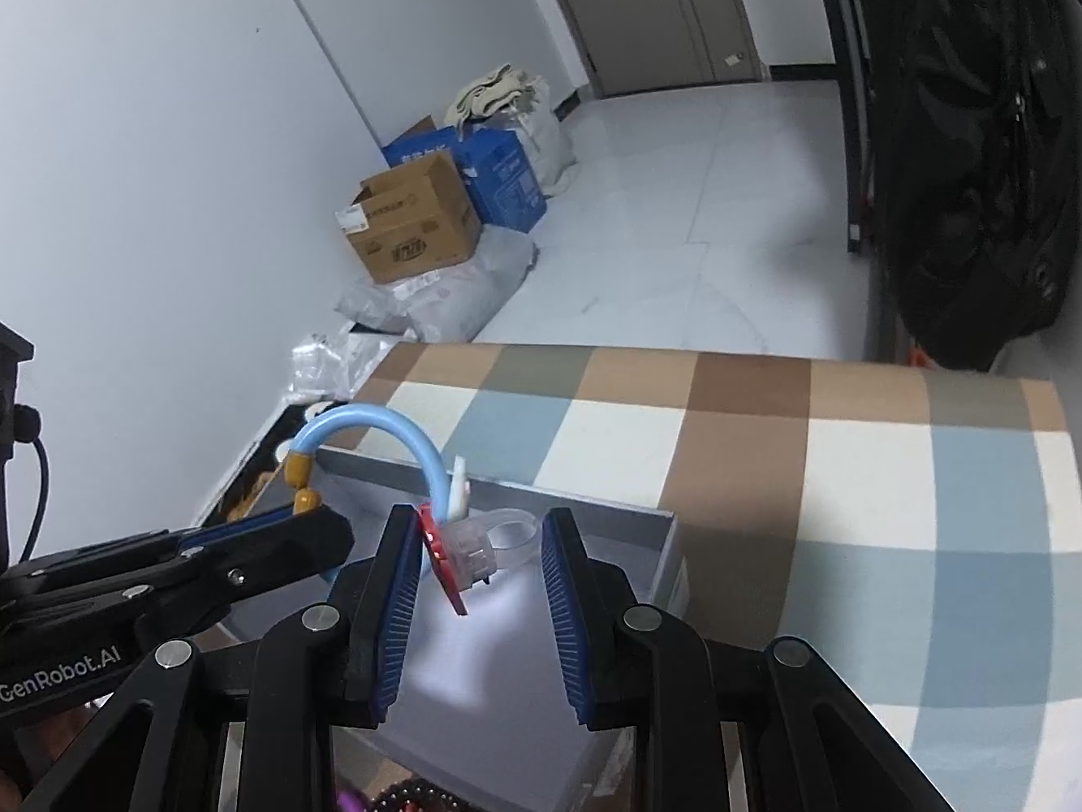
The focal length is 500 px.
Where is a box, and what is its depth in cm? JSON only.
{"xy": [413, 222], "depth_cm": 104.0}
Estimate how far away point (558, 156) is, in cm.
143.9
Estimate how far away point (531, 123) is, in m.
1.286
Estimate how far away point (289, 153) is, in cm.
100.6
